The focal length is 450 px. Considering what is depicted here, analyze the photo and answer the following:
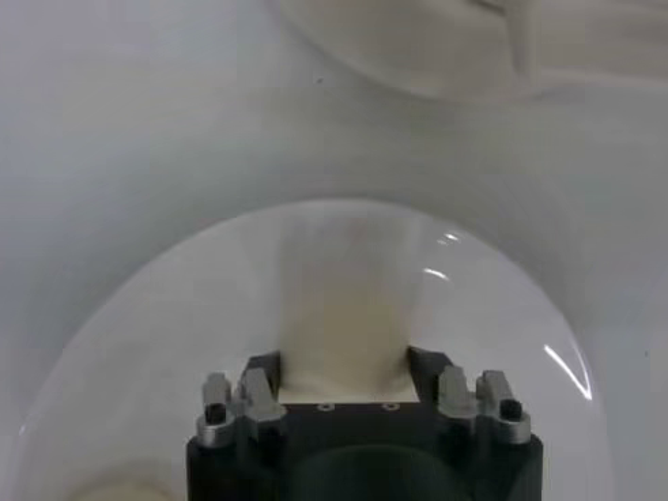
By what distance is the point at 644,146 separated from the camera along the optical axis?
0.964 ft

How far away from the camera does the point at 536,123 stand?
278 mm

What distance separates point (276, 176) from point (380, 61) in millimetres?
83

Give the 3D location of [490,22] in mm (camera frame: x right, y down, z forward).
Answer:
(90, -132, 262)

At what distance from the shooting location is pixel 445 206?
265 millimetres

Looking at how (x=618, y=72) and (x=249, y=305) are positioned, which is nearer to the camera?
(x=249, y=305)

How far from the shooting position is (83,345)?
7.76 inches

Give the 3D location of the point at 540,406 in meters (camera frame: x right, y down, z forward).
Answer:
(0.119, 0.090, 0.256)

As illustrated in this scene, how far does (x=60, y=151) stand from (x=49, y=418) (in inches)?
5.02

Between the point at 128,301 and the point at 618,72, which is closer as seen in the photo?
the point at 128,301

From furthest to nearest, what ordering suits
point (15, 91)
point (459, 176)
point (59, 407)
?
point (459, 176) → point (15, 91) → point (59, 407)

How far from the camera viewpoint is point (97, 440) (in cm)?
20.8

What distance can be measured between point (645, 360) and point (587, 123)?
0.16m

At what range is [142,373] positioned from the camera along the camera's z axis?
213 millimetres

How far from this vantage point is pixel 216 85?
0.24m

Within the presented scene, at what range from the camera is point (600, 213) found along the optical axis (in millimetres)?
286

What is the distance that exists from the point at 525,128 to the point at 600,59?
0.07m

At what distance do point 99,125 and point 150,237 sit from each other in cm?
6.2

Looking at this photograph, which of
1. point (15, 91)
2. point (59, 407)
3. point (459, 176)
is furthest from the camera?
point (459, 176)

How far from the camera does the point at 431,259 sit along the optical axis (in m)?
0.24

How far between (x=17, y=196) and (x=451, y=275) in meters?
0.23

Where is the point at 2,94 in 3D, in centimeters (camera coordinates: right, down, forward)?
(-16.3, -7.6, 21.7)

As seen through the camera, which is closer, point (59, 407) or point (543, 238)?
point (59, 407)
